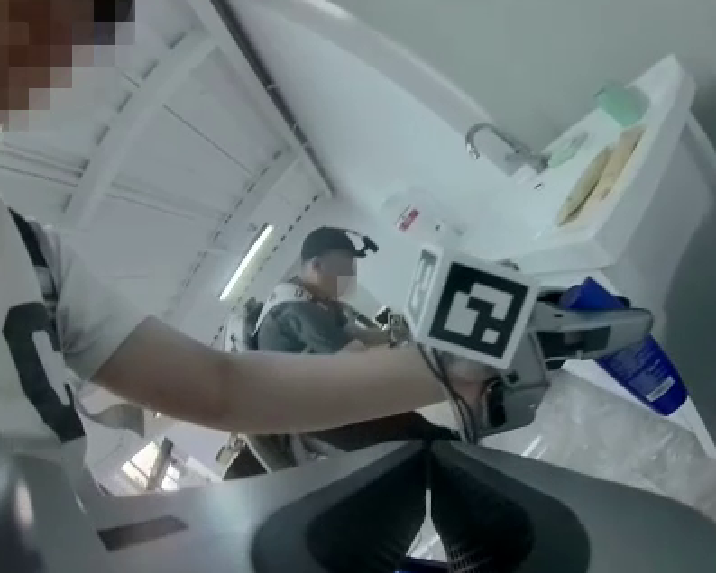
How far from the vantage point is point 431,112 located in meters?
1.020

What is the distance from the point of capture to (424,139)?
1.255 meters

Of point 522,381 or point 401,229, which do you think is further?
point 401,229

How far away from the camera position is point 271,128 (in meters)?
2.755

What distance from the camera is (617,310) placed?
0.150m

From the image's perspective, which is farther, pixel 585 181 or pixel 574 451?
pixel 574 451

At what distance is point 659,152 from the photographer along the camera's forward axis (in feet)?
0.693

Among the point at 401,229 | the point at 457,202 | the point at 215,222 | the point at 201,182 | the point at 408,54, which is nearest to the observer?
the point at 408,54

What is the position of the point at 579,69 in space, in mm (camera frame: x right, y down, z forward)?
(576, -649, 502)

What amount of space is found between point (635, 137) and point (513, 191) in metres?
0.668

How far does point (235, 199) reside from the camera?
3.144 metres

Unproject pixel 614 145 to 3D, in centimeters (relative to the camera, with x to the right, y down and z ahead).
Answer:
(43.0, -26.9, 32.1)

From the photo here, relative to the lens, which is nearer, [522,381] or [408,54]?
[522,381]

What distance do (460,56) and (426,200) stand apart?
1.190 m

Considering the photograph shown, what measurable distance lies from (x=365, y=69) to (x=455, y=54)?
41.6 cm

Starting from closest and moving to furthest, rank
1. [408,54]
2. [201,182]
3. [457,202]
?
[408,54]
[457,202]
[201,182]

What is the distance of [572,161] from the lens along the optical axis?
0.527 meters

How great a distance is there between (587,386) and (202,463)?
6199 mm

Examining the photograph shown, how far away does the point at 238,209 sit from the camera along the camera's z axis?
3234 mm

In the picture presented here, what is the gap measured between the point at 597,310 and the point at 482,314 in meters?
0.106

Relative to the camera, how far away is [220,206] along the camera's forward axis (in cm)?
300.1

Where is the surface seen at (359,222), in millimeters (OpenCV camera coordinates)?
(9, -1021, 4400)

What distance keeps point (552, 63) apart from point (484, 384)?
3.143ft
